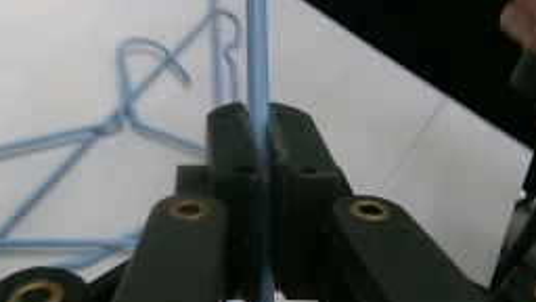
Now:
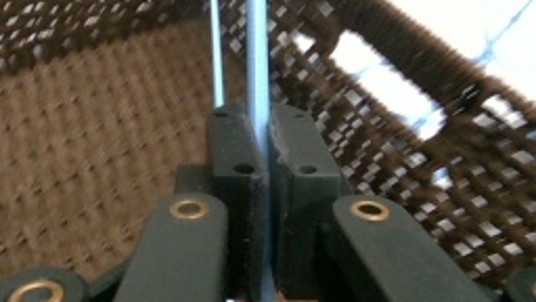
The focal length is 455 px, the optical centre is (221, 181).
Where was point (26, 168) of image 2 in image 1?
out of view
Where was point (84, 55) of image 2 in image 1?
out of view
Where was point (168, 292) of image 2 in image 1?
on the gripper
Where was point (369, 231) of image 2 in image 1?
on the gripper
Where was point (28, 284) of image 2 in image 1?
on the gripper
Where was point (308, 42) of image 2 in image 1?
out of view
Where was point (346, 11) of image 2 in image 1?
out of view
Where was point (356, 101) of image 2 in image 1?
out of view
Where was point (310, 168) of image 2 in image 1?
on the gripper
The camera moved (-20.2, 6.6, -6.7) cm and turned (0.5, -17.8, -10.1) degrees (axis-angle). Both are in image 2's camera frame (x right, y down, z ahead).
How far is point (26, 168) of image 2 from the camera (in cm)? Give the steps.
Match in image 1: out of view, so can't triangulate
Estimated depth ≈ 25.9 cm
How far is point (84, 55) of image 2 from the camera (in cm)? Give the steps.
Match in image 1: out of view, so can't triangulate
Estimated depth ≈ 32.0 cm
